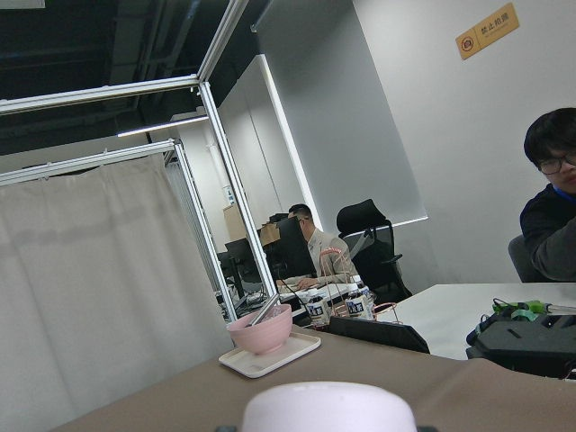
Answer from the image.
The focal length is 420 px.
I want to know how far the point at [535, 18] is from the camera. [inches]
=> 89.4 inches
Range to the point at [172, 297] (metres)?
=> 1.901 metres
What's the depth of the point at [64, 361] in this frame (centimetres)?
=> 165.9 centimetres
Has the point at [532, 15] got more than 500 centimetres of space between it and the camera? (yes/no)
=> no
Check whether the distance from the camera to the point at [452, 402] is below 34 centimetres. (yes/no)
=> no
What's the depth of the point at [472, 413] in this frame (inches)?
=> 22.7 inches
